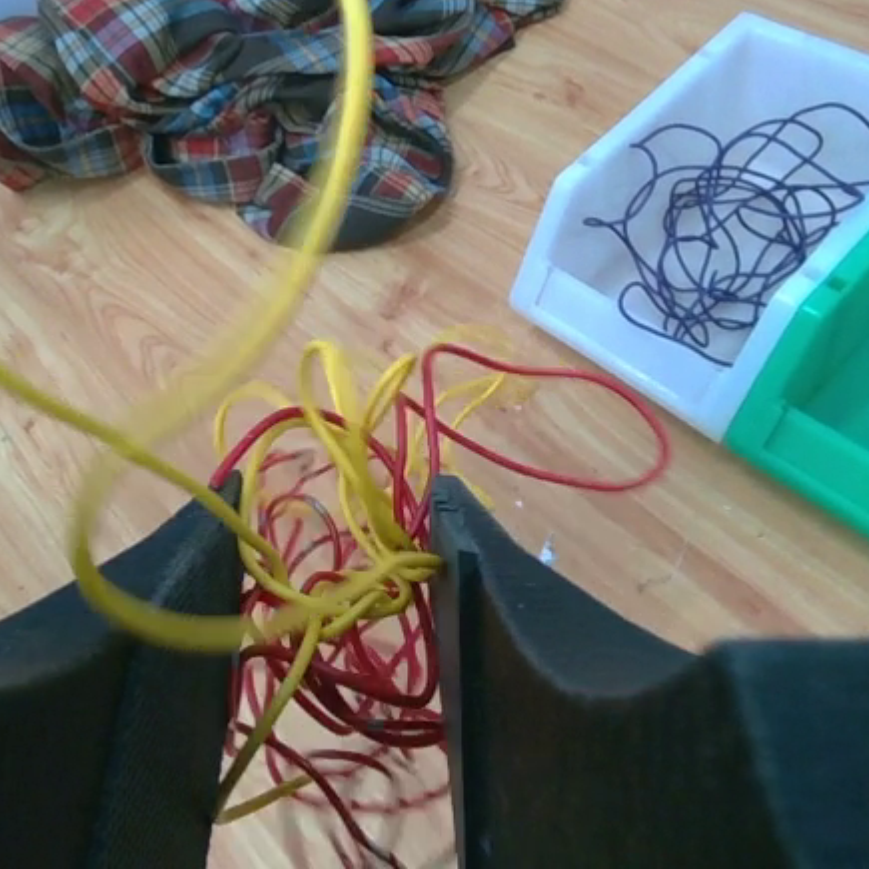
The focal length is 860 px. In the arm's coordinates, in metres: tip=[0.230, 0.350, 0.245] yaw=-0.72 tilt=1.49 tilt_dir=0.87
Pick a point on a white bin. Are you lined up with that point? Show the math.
White bin: at (768, 70)
Spot straight below the gripper: (485, 773)
Offset right in the picture: about 0.167 m
Offset up in the picture: about 0.297 m
Picture right, in the arm's axes = (cos(yaw), sin(yaw)) = (cos(-0.72), sin(-0.72)) = (0.752, -0.659)
Picture up, in the arm's axes = (-sin(yaw), cos(yaw)) = (0.659, 0.752)
Move = offset right * picture right + offset up * picture up = 0.167 * (0.752, -0.659) + 0.297 * (0.659, 0.752) = (0.321, 0.113) m
Goal = tip + move = (0.230, 0.350) + (0.321, 0.113) = (0.551, 0.463) m
Length of the move = sqrt(0.321^2 + 0.113^2) = 0.340 m
Lined up (within 0.02 m)? 0.340 >= 0.02, so no
